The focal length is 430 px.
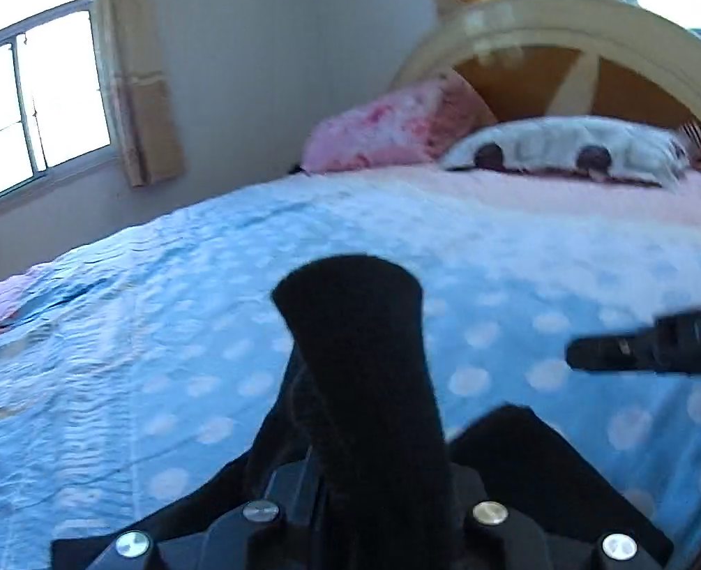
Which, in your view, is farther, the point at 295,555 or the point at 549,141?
the point at 549,141

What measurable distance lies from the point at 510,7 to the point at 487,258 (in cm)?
117.4

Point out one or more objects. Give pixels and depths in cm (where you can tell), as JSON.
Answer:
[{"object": "side window", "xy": [26, 105]}, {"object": "headboard", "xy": [633, 86], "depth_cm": 88.3}, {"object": "black pants", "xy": [368, 377]}]

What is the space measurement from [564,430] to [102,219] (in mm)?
2390

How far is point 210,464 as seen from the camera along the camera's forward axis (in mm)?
255

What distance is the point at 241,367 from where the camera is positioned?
1.186 feet

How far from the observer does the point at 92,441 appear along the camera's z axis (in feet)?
0.959

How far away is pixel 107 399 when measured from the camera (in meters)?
0.350

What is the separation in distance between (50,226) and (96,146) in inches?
19.71

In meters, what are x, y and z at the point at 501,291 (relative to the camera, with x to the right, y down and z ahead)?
(0.141, 0.004, 0.383)

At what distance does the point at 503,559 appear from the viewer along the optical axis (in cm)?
5.9

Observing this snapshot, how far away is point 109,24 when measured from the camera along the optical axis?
165.3 cm

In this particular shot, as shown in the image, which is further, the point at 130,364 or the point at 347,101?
the point at 347,101

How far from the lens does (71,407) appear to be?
34.5cm

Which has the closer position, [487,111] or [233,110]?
[487,111]

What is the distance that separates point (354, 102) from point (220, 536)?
2399 millimetres

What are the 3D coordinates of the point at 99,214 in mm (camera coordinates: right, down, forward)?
(-1369, -409, 2025)

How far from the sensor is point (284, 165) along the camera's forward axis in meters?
2.462
